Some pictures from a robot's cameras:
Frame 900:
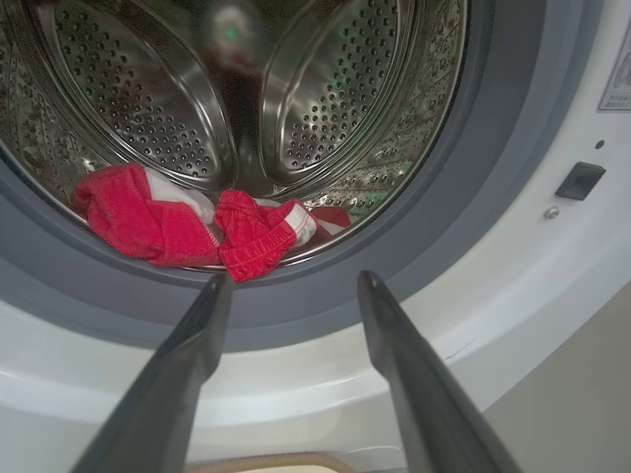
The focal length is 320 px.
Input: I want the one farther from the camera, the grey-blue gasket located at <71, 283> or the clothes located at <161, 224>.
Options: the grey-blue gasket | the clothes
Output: the clothes
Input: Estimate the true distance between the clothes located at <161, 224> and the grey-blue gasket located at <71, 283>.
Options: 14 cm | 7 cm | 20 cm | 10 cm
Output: 7 cm
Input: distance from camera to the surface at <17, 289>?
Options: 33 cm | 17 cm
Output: 17 cm
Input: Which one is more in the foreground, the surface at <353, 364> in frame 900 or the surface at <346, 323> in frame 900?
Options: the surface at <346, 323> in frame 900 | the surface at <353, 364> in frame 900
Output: the surface at <346, 323> in frame 900
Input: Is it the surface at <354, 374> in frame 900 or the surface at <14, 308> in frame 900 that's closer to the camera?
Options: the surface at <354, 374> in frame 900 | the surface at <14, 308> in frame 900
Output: the surface at <14, 308> in frame 900
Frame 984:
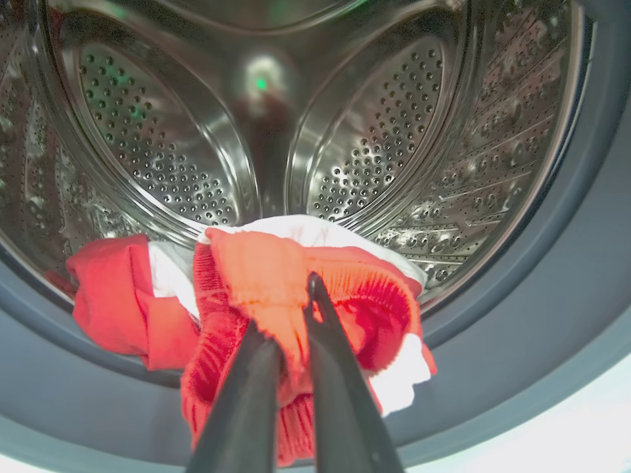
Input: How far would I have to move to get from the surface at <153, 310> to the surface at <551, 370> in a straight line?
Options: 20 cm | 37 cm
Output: 20 cm
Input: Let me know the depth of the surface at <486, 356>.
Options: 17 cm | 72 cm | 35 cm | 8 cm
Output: 17 cm
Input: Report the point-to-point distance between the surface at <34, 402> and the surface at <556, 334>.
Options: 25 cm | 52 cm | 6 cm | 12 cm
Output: 25 cm
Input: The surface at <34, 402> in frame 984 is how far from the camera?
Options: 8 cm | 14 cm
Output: 14 cm
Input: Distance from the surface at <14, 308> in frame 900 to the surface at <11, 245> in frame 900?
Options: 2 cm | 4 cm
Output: 4 cm
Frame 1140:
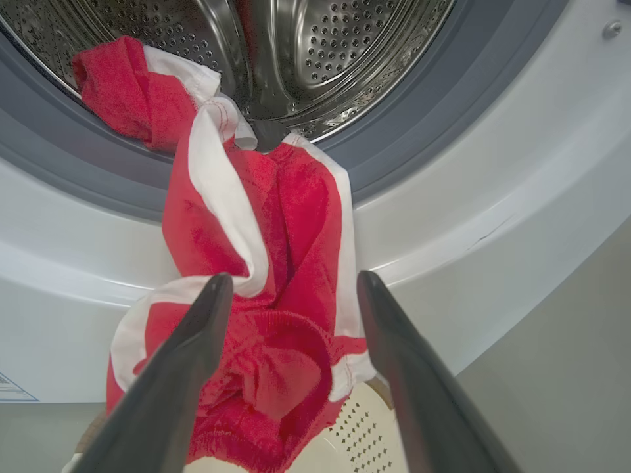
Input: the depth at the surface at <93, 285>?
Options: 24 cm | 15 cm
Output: 24 cm
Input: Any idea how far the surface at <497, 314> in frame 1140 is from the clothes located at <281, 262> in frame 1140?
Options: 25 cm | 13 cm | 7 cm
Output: 25 cm
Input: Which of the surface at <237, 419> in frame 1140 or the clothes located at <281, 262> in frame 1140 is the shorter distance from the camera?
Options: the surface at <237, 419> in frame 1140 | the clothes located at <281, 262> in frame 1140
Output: the surface at <237, 419> in frame 1140
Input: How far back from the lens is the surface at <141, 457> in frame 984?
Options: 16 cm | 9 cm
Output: 16 cm
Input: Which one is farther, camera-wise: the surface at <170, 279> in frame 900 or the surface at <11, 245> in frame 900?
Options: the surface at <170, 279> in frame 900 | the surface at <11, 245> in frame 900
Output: the surface at <170, 279> in frame 900
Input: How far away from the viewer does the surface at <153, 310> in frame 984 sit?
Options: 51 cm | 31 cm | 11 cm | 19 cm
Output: 19 cm
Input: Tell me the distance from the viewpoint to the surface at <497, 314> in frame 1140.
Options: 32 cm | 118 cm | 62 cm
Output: 32 cm
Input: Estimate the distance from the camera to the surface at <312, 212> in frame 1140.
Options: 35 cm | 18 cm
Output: 18 cm
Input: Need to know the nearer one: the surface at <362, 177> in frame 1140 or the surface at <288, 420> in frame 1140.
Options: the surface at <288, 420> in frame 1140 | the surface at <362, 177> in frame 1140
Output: the surface at <288, 420> in frame 1140
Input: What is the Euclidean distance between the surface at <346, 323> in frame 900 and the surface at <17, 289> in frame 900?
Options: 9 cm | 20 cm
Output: 20 cm
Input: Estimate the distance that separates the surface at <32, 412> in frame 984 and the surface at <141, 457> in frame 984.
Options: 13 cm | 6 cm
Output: 6 cm
